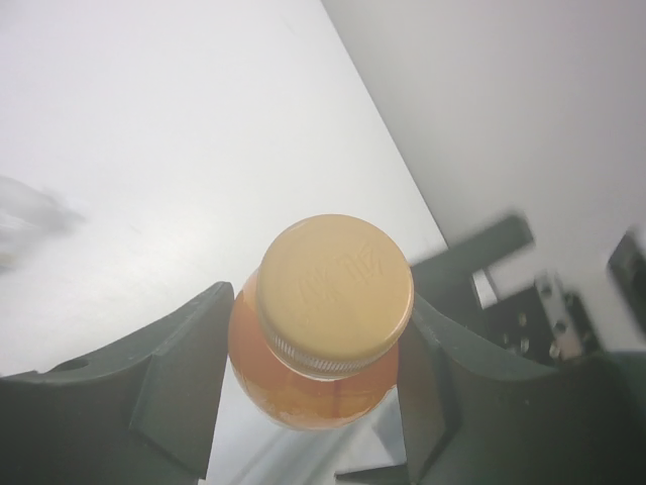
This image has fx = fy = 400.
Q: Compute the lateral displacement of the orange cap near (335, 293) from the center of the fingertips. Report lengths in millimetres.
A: Compared with the fingertips, the orange cap near (335, 293) sits off to the side by 8 millimetres right.
